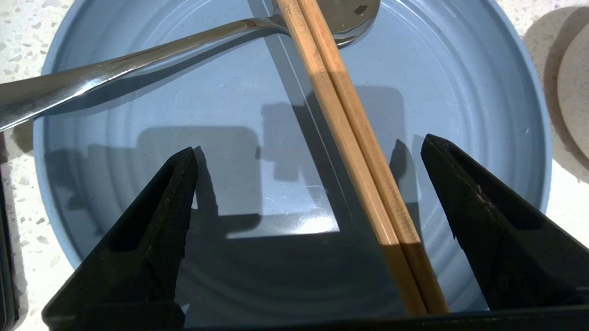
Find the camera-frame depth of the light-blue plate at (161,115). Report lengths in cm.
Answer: 13.6cm, roughly.
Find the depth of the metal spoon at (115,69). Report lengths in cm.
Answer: 12.1cm, roughly.
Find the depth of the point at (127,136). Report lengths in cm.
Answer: 13.3cm, roughly.
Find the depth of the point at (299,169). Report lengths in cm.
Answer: 13.7cm, roughly.
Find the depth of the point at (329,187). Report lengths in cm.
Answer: 13.6cm, roughly.
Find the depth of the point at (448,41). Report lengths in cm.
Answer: 14.8cm, roughly.
